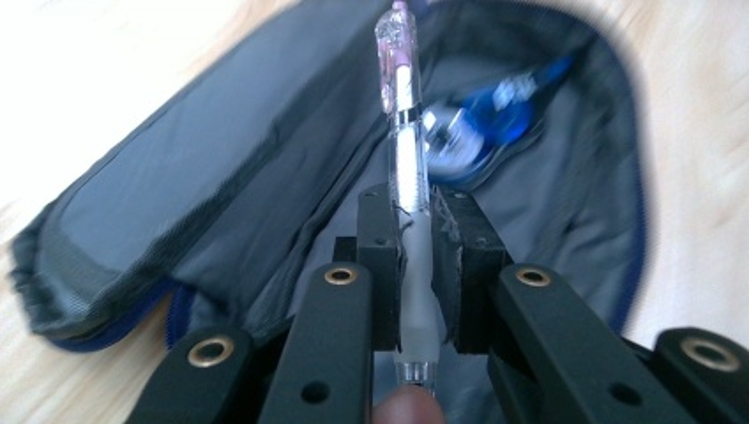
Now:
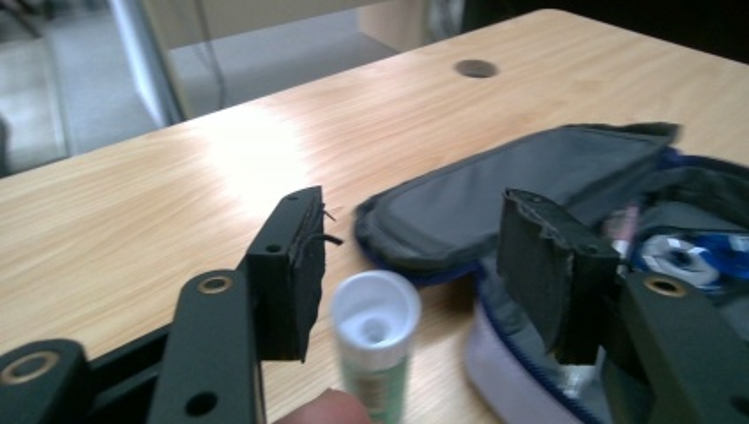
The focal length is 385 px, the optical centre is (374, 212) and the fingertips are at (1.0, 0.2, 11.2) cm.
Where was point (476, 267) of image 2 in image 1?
[170, 286]
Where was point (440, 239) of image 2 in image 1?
[109, 264]
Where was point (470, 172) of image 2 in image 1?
[174, 117]
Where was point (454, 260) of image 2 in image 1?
[121, 297]
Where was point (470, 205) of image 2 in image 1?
[159, 181]
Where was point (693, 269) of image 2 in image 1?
[455, 148]
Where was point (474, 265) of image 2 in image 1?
[166, 286]
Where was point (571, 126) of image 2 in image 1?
out of view
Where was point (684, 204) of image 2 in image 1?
[453, 56]
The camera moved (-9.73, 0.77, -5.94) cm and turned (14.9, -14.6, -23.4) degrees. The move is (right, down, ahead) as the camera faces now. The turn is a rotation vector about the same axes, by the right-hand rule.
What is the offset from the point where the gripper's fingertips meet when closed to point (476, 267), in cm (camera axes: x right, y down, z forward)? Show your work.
In image 1: (170, 286)
Lens distortion: small
Without the rotation = (170, 286) rotated by (-14.9, 14.6, 23.4) degrees = (242, 314)
Shift in x = 242 - 476 = -234 px
Pixels from centre = 242 - 374 = -132 px
Depth = (focal length * move right - pixels from centre * move ahead) / shift = (385 * (-9.73) - (-132) * (-5.94)) / (-234) = (-3746.05 - 784.08) / (-234) = -4530.13 / (-234) = 19.4 cm
Right of the camera = (x - centre x) * depth / focal length = (476 - 374) * 19.4 / 385 = 5.1 cm
Down from the camera = (y - centre y) * depth / focal length = (267 - 212) * 19.4 / 385 = 2.8 cm
From the fingertips = (right, down, depth) - fingertips = (5.1, 2.8, 19.4) - (1.0, 0.2, 11.2) = (4.1, 2.6, 8.2) cm
Between the fingers? no
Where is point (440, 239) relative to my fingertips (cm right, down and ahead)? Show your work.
In image 1: (109, 264)
Lens distortion: small
Without the rotation = (109, 264) rotated by (-14.9, 14.6, 23.4) degrees = (209, 272)
Shift in x = 209 - 440 = -231 px
Pixels from centre = 209 - 374 = -165 px
Depth = (focal length * move right - pixels from centre * move ahead) / shift = (385 * (-9.73) - (-165) * (-5.94)) / (-231) = (-3746.05 - 980.1) / (-231) = -4726.15 / (-231) = 20.5 cm
Right of the camera = (x - centre x) * depth / focal length = (440 - 374) * 20.5 / 385 = 3.5 cm
Down from the camera = (y - centre y) * depth / focal length = (239 - 212) * 20.5 / 385 = 1.4 cm
From the fingertips = (right, down, depth) - fingertips = (3.5, 1.4, 20.5) - (1.0, 0.2, 11.2) = (2.5, 1.2, 9.3) cm
Between the fingers? no
